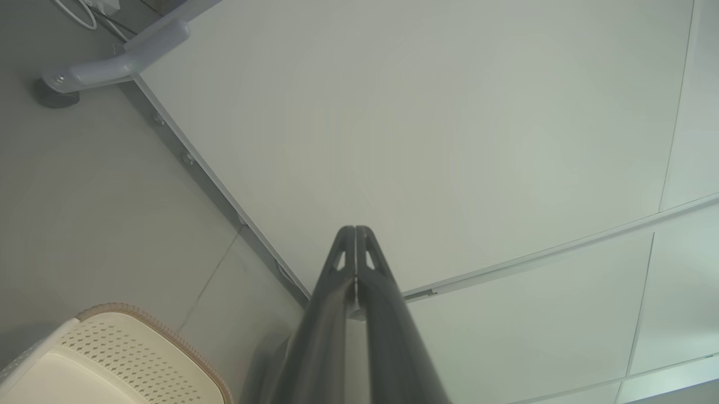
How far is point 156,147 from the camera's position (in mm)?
704

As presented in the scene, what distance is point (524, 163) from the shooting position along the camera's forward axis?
0.723 meters

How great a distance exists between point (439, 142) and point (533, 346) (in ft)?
3.441

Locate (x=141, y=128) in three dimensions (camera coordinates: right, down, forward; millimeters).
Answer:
(-559, -222, 676)

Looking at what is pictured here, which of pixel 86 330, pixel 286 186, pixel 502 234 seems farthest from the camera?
pixel 502 234

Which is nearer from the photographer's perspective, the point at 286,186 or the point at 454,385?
the point at 286,186

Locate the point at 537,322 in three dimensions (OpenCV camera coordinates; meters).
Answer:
(0.710, 0.433, 1.074)

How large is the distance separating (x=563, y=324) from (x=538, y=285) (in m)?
0.290

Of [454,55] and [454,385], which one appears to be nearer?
[454,55]

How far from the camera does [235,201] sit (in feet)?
2.466

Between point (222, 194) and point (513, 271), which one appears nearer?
point (222, 194)

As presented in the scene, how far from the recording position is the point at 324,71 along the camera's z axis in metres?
0.588

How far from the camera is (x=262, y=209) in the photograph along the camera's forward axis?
769mm

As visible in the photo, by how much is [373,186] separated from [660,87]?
750 millimetres

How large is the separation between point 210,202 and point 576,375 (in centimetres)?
179.4

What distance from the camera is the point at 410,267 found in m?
0.913

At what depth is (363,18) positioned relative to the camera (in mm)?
538

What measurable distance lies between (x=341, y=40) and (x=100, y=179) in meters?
0.570

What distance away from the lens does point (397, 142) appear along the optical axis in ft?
2.230

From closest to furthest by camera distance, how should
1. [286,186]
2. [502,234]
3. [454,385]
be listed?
[286,186] < [502,234] < [454,385]

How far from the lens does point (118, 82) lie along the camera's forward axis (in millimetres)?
564

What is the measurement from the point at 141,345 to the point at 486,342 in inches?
46.98

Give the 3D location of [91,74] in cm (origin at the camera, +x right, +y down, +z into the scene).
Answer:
(-53.1, -27.8, 50.5)
